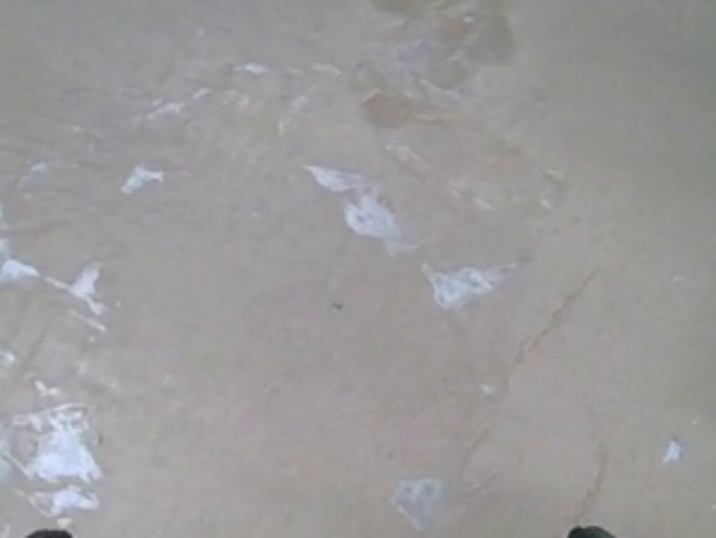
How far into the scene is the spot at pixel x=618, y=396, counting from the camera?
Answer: 301 mm.
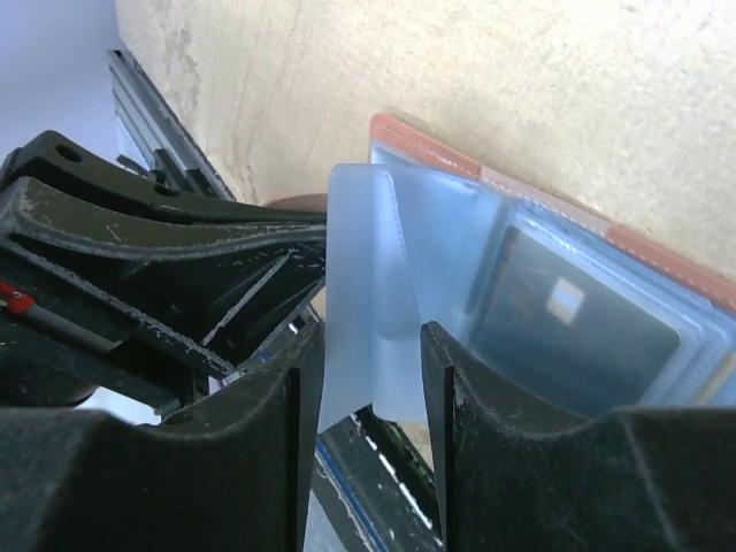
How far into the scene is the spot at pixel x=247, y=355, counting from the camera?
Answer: 189 mm.
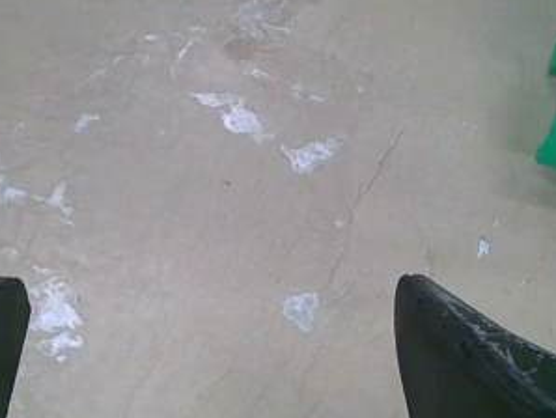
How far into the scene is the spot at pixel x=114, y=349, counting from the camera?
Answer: 322 mm.
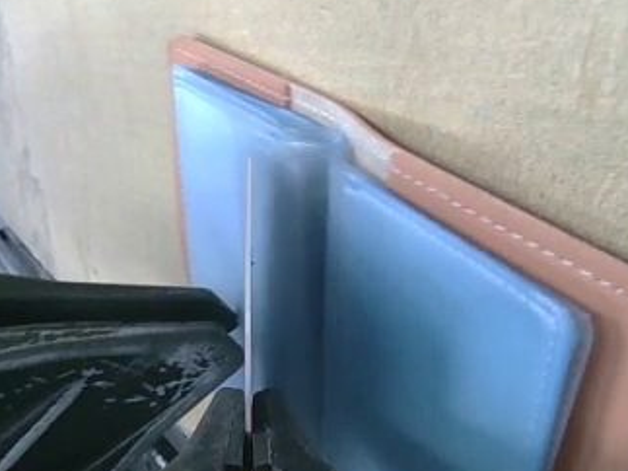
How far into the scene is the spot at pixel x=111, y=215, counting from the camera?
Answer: 315 mm.
